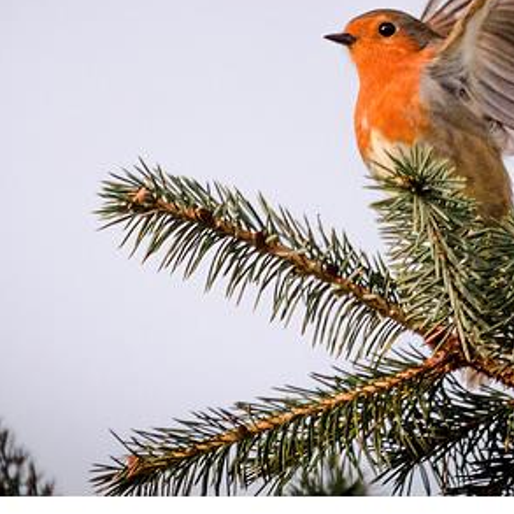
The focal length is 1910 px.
the conifer branch at 272,432 distance from the brown branch at 395,314 (millimetres): 54
